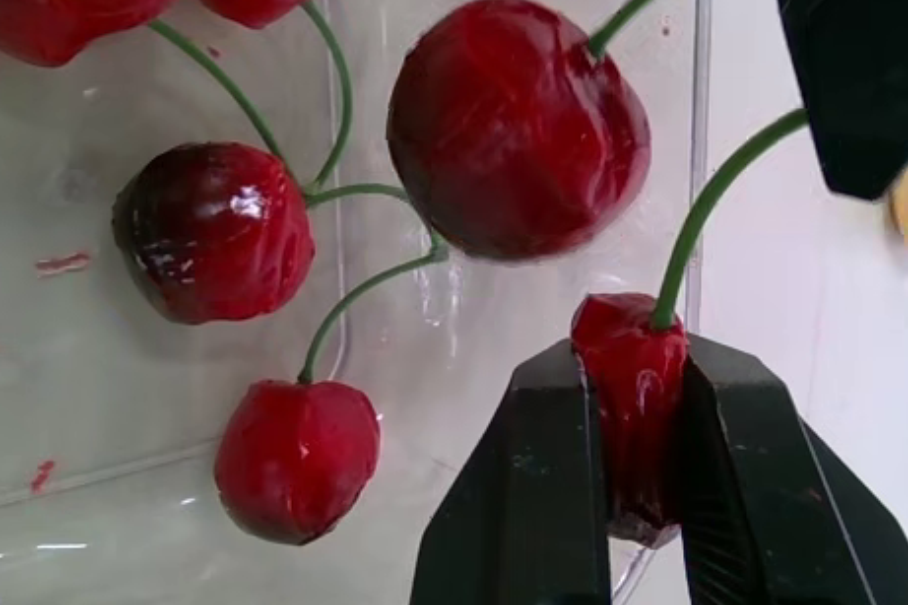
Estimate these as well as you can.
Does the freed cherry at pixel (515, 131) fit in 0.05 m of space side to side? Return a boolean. true
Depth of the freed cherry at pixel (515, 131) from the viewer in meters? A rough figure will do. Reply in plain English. Approximately 0.08 m.
